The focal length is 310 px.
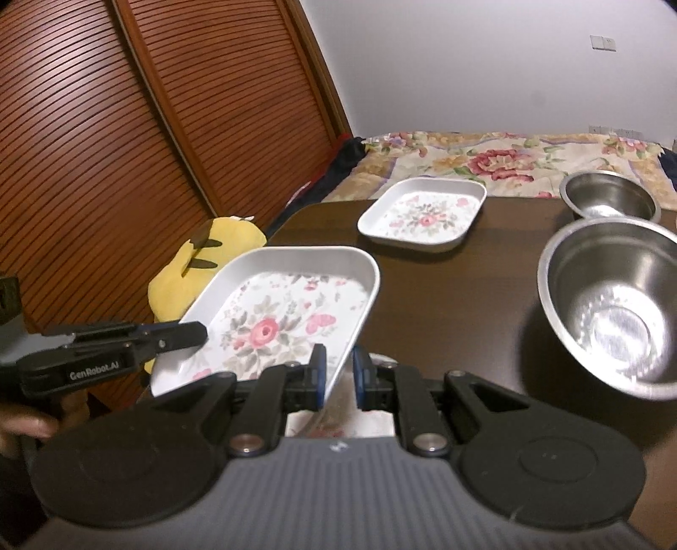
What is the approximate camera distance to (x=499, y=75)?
4.847ft

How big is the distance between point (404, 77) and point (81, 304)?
2180 mm

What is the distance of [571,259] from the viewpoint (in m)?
0.207

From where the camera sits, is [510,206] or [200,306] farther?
[510,206]

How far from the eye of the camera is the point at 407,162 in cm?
119.4

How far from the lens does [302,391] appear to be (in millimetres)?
92

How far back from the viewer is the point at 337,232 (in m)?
0.449

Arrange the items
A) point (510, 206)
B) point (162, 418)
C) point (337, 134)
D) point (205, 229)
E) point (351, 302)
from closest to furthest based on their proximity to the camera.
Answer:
1. point (162, 418)
2. point (351, 302)
3. point (510, 206)
4. point (205, 229)
5. point (337, 134)

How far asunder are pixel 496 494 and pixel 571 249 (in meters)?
0.243

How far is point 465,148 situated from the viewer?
1167 mm

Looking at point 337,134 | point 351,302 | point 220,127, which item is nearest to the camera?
point 351,302

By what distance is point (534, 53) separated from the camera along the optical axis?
1.244 metres

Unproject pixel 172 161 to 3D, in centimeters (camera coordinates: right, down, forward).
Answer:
(-49.3, -33.9, 77.7)

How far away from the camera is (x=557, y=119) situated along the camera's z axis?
144.7 cm

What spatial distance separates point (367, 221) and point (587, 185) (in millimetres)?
295

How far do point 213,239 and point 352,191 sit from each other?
53.4 centimetres

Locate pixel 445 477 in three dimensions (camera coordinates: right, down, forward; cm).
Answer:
(1.9, 3.6, 4.6)

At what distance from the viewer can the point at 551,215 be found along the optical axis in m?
0.313

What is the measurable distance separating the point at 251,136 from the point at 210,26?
0.451 m

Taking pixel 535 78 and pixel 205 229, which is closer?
pixel 205 229

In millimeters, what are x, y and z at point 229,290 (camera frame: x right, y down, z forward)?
(-84, 10, 227)

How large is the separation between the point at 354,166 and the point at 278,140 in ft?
1.107

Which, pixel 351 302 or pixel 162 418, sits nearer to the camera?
pixel 162 418
